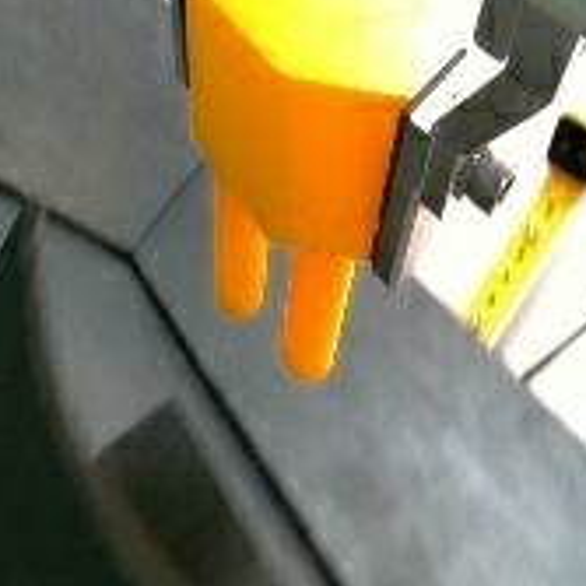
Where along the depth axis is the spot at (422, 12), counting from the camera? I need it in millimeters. 175 millimeters
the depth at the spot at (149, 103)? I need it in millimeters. 489 millimeters
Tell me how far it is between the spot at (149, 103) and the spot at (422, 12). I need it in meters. 0.363 meters
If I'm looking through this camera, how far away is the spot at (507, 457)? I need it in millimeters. 380 millimeters
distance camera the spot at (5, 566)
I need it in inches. 5.2 inches
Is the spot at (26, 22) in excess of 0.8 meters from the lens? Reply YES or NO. NO
